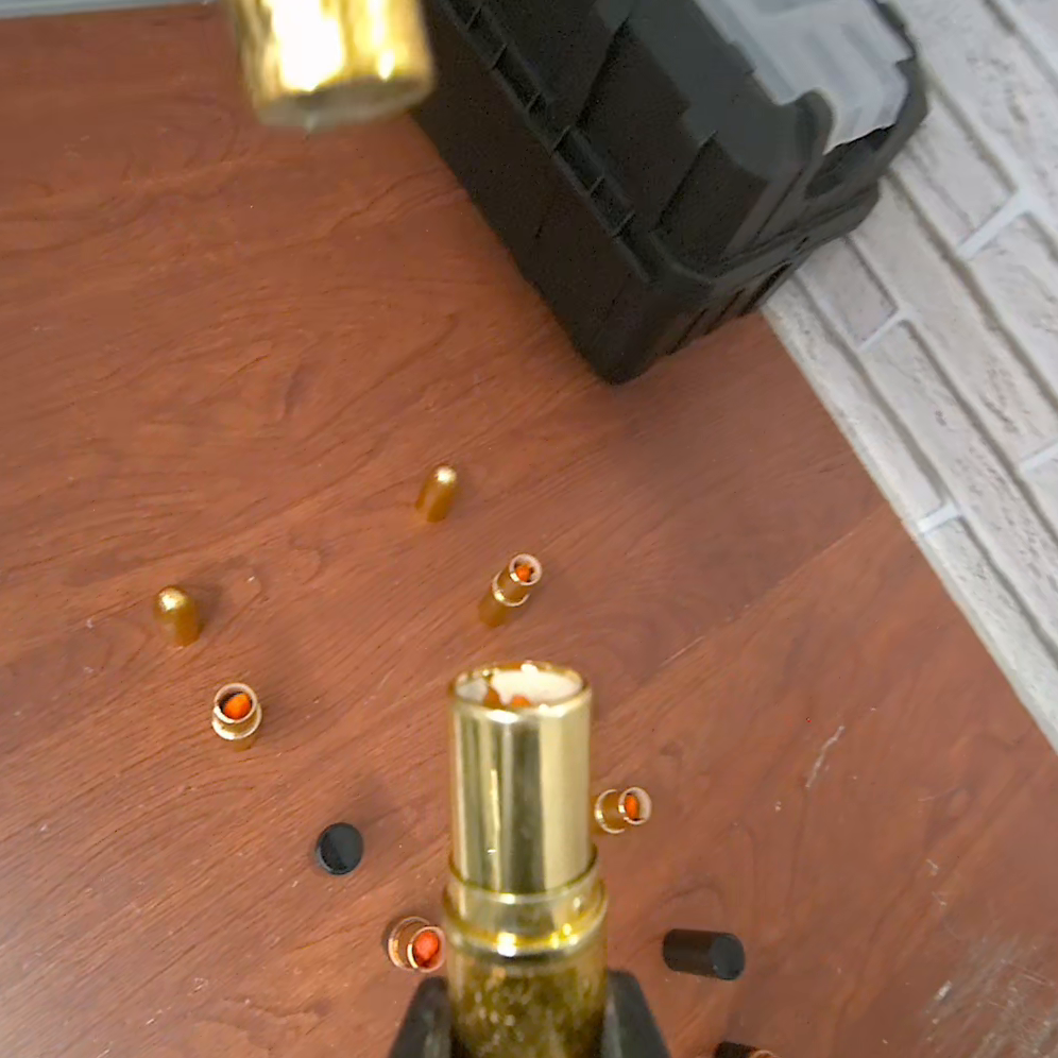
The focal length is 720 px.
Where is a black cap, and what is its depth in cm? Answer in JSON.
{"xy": [697, 952], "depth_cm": 35.4}
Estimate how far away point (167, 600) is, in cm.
32.2
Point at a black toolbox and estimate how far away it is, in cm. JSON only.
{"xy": [654, 186], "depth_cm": 37.2}
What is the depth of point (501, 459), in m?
0.440
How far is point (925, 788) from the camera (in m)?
0.472
